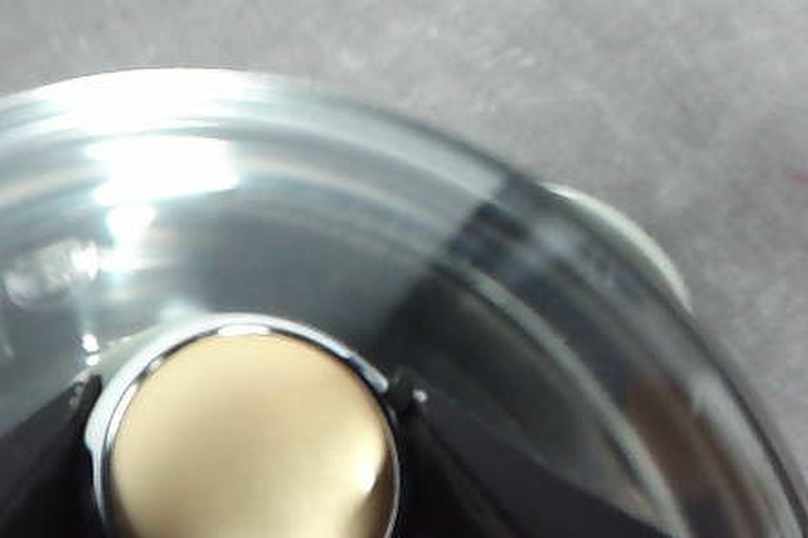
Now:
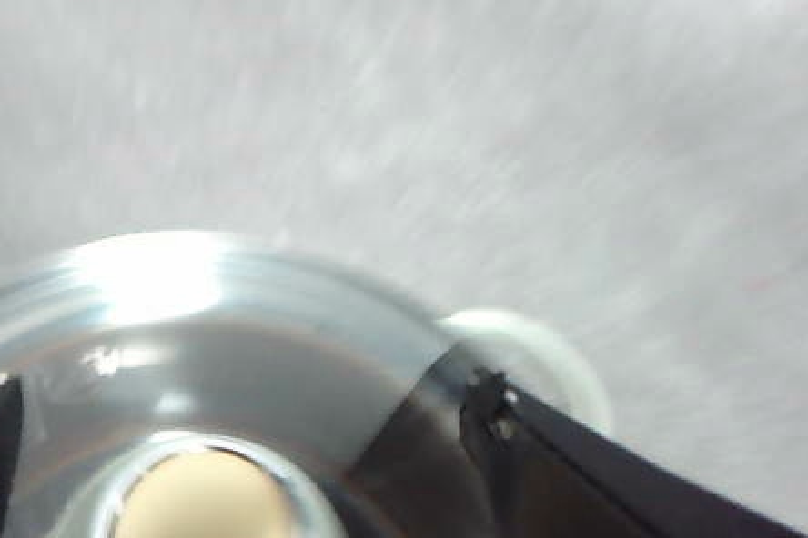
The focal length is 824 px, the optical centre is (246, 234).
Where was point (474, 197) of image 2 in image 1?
[488, 88]
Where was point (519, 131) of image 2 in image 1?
[534, 17]
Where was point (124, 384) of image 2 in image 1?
[107, 280]
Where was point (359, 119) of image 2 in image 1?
[356, 7]
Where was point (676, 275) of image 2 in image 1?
[713, 166]
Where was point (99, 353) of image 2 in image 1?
[75, 247]
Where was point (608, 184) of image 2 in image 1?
[634, 71]
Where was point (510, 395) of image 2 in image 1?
on the gripper
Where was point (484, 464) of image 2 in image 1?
on the gripper
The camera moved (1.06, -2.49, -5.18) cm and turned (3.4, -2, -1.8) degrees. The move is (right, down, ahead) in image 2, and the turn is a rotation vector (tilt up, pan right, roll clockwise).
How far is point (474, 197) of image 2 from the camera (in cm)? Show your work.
Match in image 1: (488, 88)
Lens distortion: small
Without the rotation = (488, 88) rotated by (-3.4, 2, 1.8) degrees = (521, 145)
Parallax in y = 145 − 197 = -52 px
Pixels from centre = 145 − 234 = -89 px
Depth = (focal length × move down − pixels from centre × move ahead) ÷ parallax = (824 × (-2.49) − (-89) × (-5.18)) ÷ (-52) = (-2051.76 − 461.02) ÷ (-52) = -2512.78 ÷ (-52) = 48.3 cm
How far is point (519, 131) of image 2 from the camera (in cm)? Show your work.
Match in image 1: (534, 17)
Lens distortion: small
Without the rotation = (534, 17) rotated by (-3.4, 2, 1.8) degrees = (568, 76)
Parallax in y = 76 − 131 = -55 px
Pixels from centre = 76 − 234 = -158 px
Depth = (focal length × move down − pixels from centre × move ahead) ÷ parallax = (824 × (-2.49) − (-158) × (-5.18)) ÷ (-55) = (-2051.76 − 818.44) ÷ (-55) = -2870.2 ÷ (-55) = 52.2 cm
